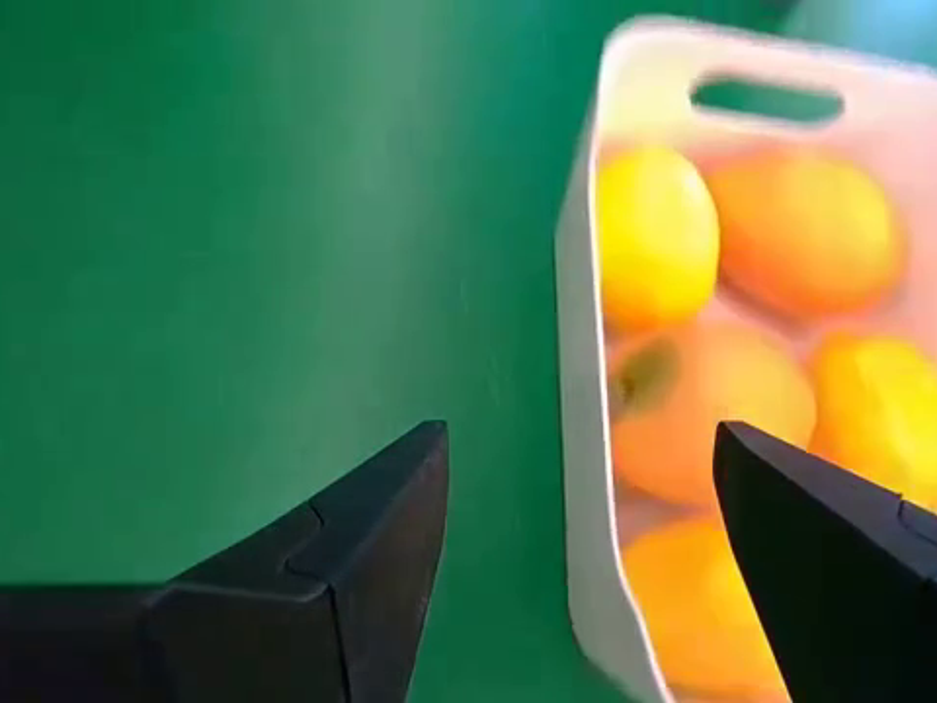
How distant is the yellow-orange rounds at (774, 233) from the gripper fingertips?

It's 5.6 in.

